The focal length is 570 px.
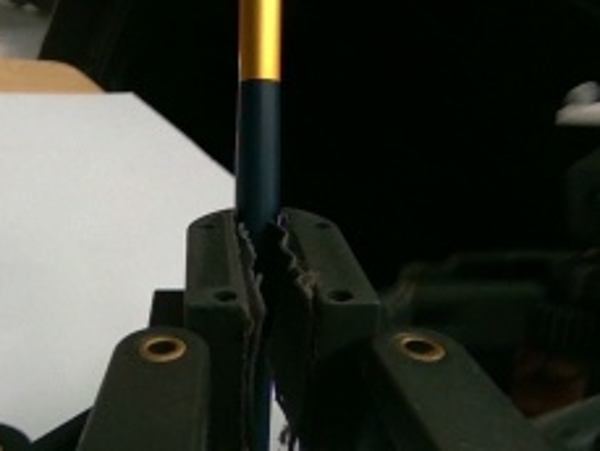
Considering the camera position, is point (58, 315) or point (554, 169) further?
point (554, 169)

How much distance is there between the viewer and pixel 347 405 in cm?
8.2

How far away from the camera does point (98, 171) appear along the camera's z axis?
0.44 meters

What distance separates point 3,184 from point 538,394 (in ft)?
1.08

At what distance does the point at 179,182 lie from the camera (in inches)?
19.83

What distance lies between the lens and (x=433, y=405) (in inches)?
2.55

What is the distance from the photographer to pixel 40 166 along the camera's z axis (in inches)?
15.73

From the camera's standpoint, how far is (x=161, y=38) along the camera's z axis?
1.40m

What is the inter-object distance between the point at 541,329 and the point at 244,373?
14.8 cm

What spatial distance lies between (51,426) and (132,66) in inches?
53.77

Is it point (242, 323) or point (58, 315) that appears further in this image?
point (58, 315)

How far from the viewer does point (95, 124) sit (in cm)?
50.2

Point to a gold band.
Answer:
(258, 6)

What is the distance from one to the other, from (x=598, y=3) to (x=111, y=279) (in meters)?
0.94

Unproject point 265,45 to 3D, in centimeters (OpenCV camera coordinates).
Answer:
(-0.7, -3.3, 10.7)

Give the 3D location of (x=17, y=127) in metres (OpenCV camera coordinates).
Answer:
(-0.225, -0.079, 0.424)

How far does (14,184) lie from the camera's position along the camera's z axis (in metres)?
0.36

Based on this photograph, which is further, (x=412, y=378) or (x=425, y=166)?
(x=425, y=166)
